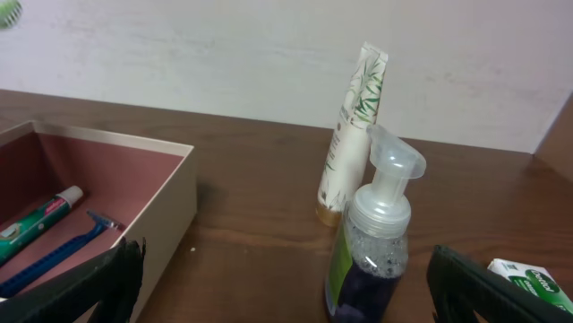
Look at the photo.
Side offset from my fingertips to the white leaf-printed tube at 346,157? Answer: right 65 millimetres
In the wrist view, how should the gripper be shifted to sit in line with the green packet at 530,276? Answer: right 242 millimetres, down 151 millimetres
Along the approach direction, how far must the gripper still advance to reach the green packet at 530,276? Answer: 141 millimetres
